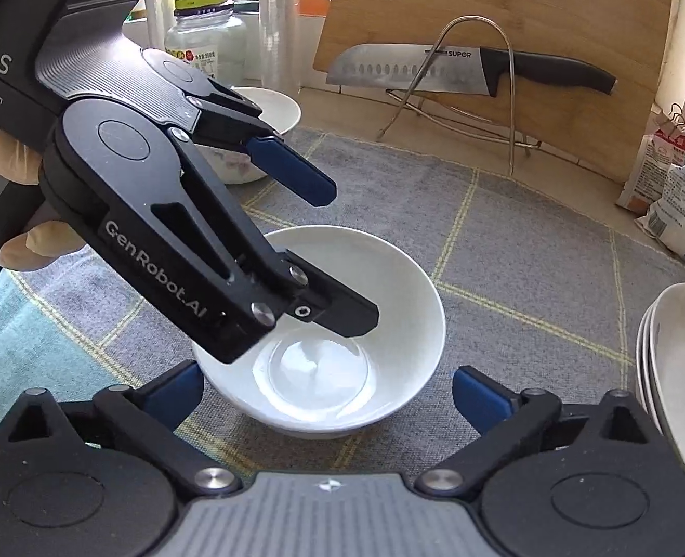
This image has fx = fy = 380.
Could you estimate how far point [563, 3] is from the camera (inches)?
9.7 inches
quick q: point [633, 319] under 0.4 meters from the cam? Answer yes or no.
yes
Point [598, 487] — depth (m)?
0.048 meters
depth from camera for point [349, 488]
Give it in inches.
2.2 inches
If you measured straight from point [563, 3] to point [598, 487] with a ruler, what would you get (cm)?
38.8 centimeters
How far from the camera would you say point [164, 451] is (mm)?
62 millimeters
